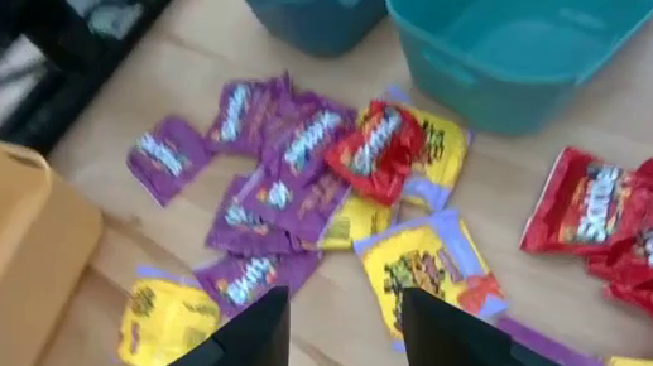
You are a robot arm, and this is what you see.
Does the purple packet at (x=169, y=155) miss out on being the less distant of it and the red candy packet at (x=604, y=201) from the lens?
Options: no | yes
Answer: yes
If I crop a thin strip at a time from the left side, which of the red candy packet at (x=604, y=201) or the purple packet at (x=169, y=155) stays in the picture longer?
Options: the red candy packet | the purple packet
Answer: the red candy packet
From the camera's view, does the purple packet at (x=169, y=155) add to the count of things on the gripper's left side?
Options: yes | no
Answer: yes
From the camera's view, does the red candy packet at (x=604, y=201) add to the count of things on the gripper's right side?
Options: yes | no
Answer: yes
